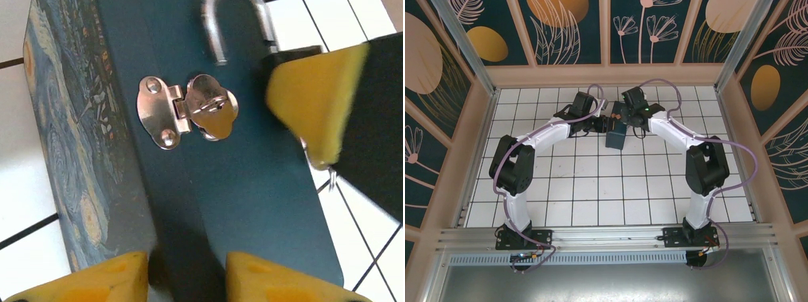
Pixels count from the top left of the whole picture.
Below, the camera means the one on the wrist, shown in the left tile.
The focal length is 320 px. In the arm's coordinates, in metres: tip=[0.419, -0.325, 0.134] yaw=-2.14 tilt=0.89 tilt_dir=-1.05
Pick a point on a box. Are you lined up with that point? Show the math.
Box: at (247, 183)
Where the gripper would land if lowered vertically: (186, 268)
Gap right in the picture ≈ 0.020 m
Gap up in the picture ≈ 0.027 m
Picture right, in the arm's axes = (cos(yaw), sin(yaw)) = (cos(-2.14), sin(-2.14)) = (-0.539, -0.842)
Picture up, in the arm's axes = (-sin(yaw), cos(yaw)) = (0.842, -0.539)
Move = gap right · picture right + gap up · picture up = 0.020 · (-0.539, -0.842) + 0.027 · (0.842, -0.539) = (0.012, -0.031) m
New position = tip + move = (0.419, -0.325) + (0.012, -0.031) = (0.431, -0.356) m
Distance to move = √(0.012² + (-0.031)²) = 0.033 m
Lined up (within 0.02 m)? 0.033 ≥ 0.02, so no
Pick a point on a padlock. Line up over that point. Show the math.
Padlock: at (235, 16)
Where the gripper would land if lowered vertically: (186, 268)
Gap right in the picture ≈ 0.017 m
Gap up in the picture ≈ 0.092 m
Picture right, in the arm's axes = (cos(yaw), sin(yaw)) = (cos(-2.14), sin(-2.14)) = (-0.539, -0.842)
Picture up, in the arm's axes = (-sin(yaw), cos(yaw)) = (0.842, -0.539)
Move = gap right · picture right + gap up · picture up = 0.017 · (-0.539, -0.842) + 0.092 · (0.842, -0.539) = (0.068, -0.064) m
New position = tip + move = (0.419, -0.325) + (0.068, -0.064) = (0.487, -0.389) m
Distance to move = √(0.068² + (-0.064)²) = 0.093 m
Already lined up (within 0.02 m)? 0.093 ≥ 0.02, so no
